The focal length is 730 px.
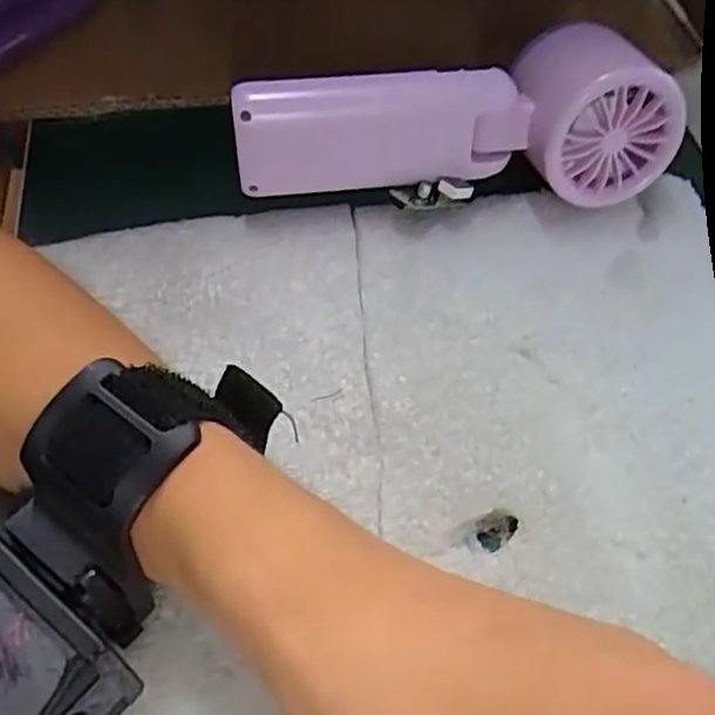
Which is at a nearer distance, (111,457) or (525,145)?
(111,457)

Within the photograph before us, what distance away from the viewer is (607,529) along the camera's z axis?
0.223 metres

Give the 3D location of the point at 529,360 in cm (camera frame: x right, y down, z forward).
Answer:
(6.0, 0.1, 25.6)

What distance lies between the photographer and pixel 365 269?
0.274m

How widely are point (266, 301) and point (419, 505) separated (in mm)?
93

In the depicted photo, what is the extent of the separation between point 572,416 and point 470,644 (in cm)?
11.7

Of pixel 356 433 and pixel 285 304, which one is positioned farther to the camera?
pixel 285 304

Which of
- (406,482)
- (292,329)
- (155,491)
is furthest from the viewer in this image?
(292,329)

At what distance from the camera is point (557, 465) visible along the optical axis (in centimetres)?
23.3

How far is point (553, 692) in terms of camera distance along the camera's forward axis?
0.137 meters

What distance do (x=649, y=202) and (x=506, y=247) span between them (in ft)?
0.224

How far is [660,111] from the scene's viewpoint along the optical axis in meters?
0.271

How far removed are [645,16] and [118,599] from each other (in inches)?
14.88

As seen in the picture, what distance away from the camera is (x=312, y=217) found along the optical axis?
0.951 ft

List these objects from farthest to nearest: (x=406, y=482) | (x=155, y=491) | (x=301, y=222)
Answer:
(x=301, y=222) > (x=406, y=482) > (x=155, y=491)

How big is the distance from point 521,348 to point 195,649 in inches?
5.68

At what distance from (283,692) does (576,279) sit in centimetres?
18.5

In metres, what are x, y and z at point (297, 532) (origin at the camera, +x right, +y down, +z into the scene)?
(-0.013, 0.038, 0.158)

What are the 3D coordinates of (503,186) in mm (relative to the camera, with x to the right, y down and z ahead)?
(60, -70, 299)

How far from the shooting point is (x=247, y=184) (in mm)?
276

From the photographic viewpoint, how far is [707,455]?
0.236 metres

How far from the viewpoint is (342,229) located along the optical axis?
0.287 m
